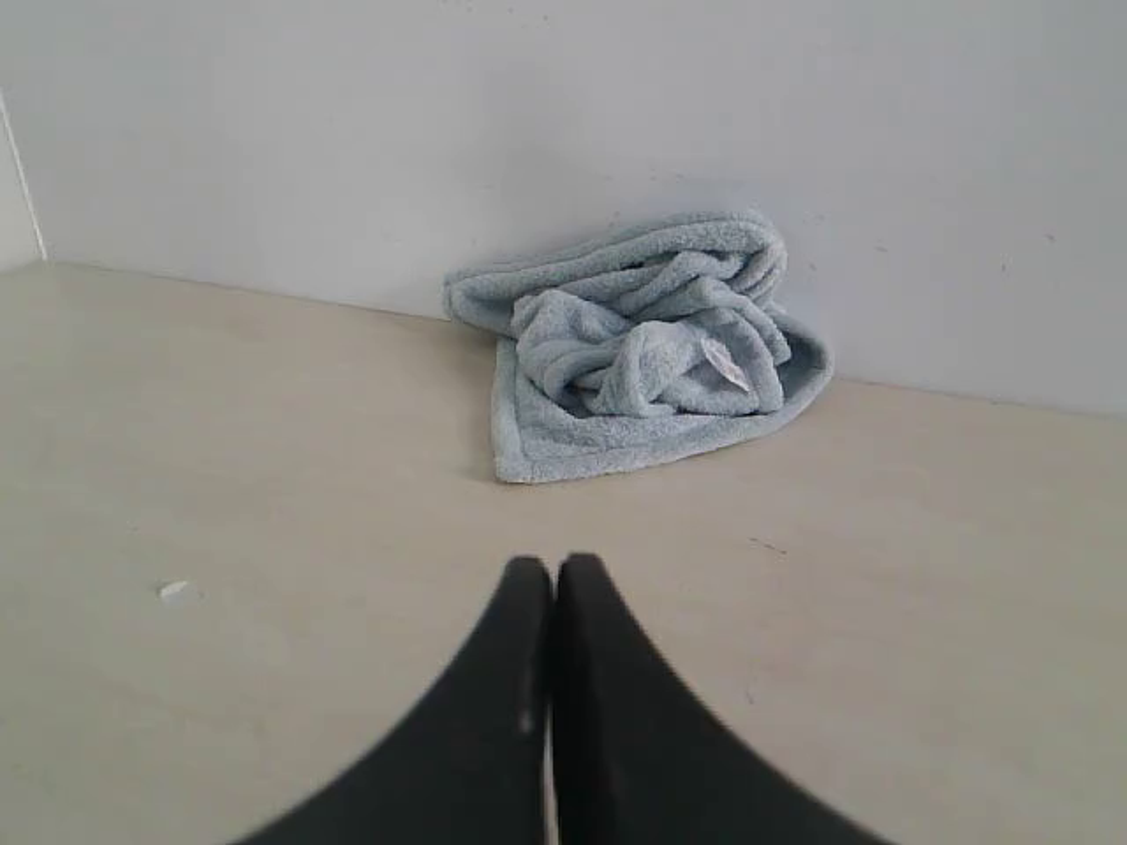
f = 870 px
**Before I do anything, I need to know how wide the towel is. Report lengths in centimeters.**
22.7

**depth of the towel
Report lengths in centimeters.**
58.1

